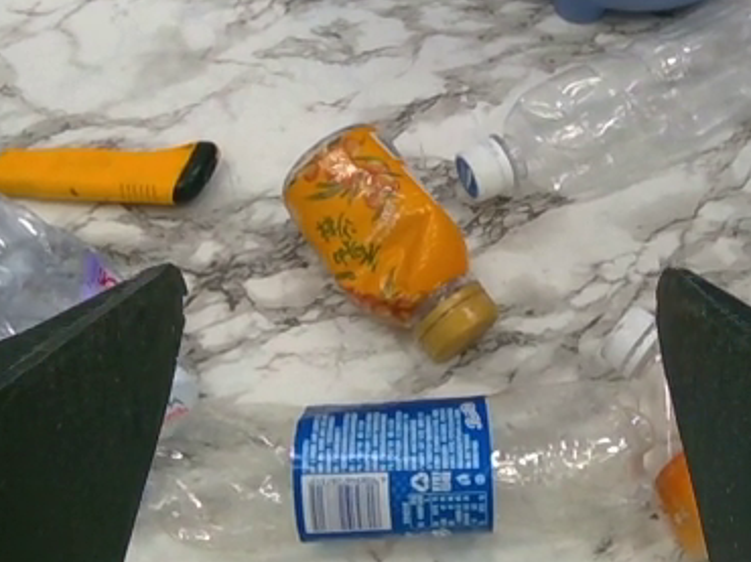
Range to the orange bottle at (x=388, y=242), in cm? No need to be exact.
37

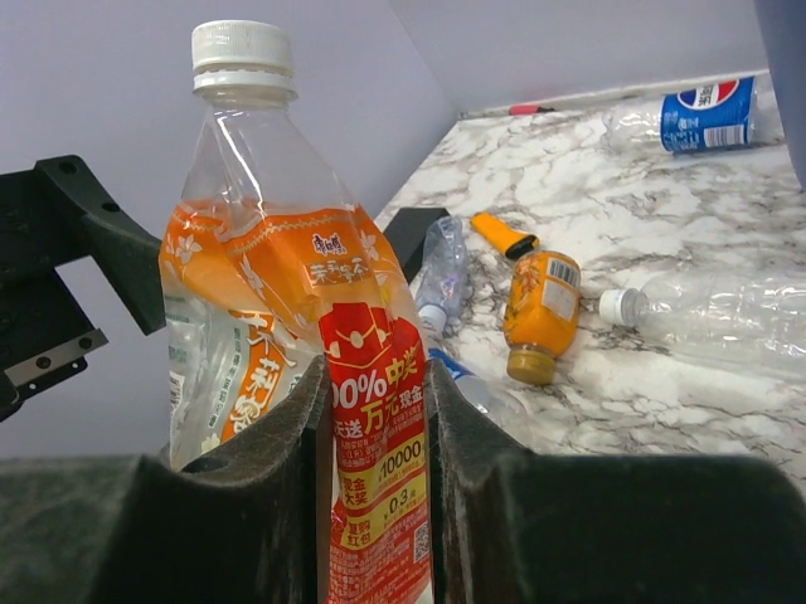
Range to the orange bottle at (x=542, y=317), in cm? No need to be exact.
43

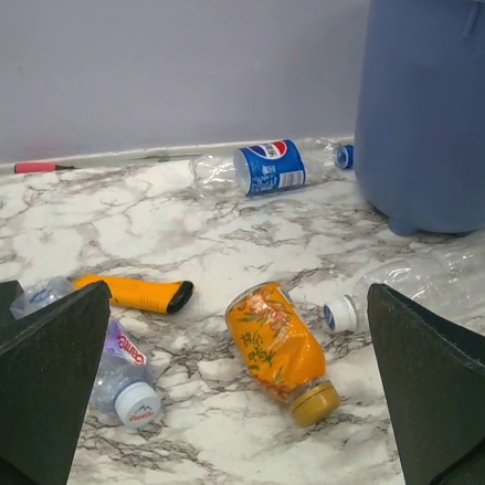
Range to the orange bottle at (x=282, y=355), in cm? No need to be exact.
35

